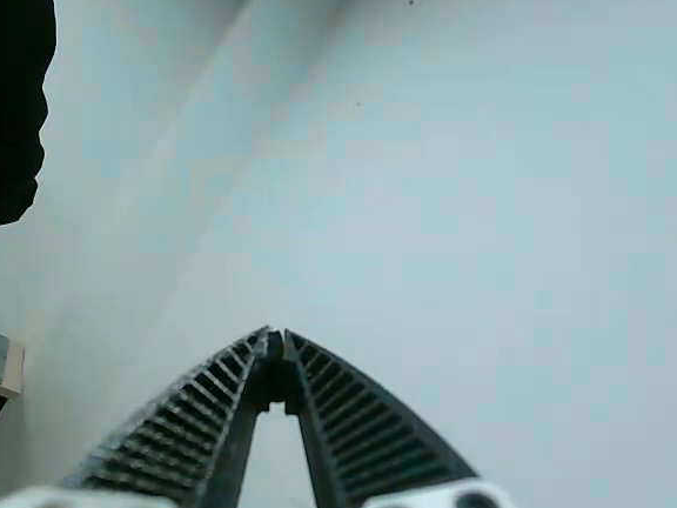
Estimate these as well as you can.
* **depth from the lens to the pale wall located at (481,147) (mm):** 463
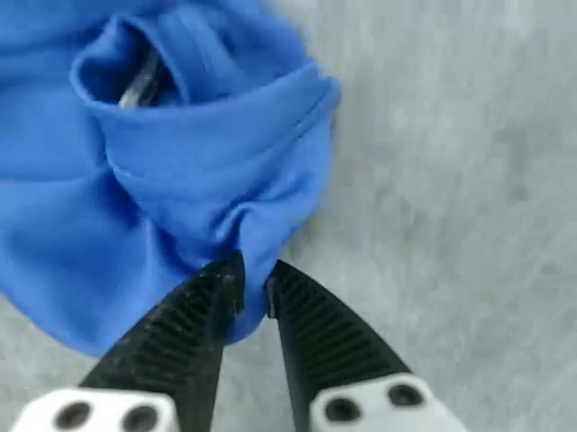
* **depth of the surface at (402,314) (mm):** 224
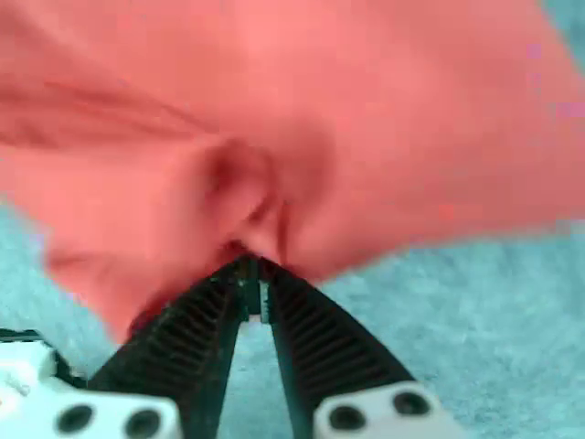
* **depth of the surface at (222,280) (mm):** 119
